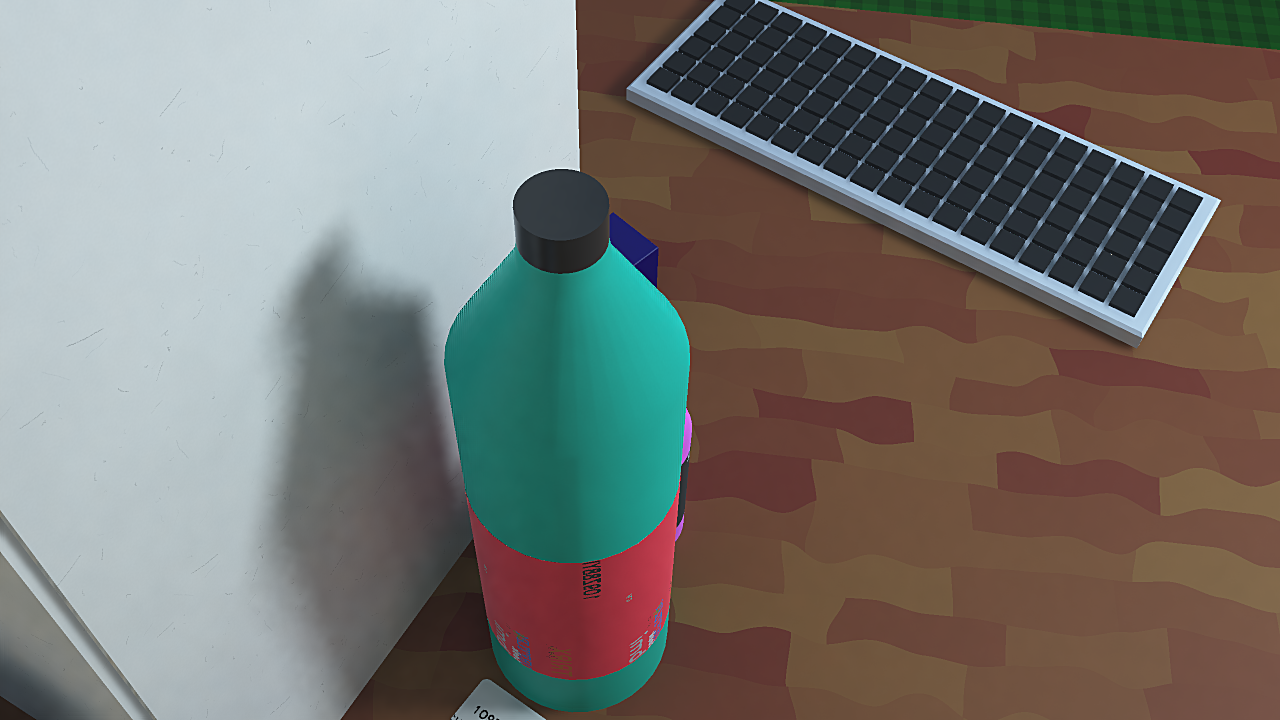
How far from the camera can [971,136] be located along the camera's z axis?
0.851m

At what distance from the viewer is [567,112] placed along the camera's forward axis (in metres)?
0.574

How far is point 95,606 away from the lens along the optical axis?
41.4cm

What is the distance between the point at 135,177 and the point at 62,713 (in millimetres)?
313

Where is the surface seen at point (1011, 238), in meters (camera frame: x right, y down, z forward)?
(0.223, -0.073, 0.801)

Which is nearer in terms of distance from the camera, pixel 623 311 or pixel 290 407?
pixel 623 311

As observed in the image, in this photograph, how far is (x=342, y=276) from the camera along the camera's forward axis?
1.520 feet

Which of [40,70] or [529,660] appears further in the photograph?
[529,660]

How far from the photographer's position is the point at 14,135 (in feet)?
1.002

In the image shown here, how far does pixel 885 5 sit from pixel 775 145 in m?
1.593

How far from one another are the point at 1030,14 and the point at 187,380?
7.107 feet

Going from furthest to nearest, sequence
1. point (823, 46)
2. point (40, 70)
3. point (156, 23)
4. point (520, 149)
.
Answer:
1. point (823, 46)
2. point (520, 149)
3. point (156, 23)
4. point (40, 70)

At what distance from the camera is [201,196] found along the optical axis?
37.5 centimetres

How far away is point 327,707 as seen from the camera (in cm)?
61.6

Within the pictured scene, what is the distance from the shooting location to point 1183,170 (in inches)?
33.86

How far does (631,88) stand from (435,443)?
0.362m

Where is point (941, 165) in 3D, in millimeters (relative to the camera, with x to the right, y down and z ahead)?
(188, -122, 835)

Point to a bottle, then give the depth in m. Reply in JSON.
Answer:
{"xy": [571, 449], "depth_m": 0.452}
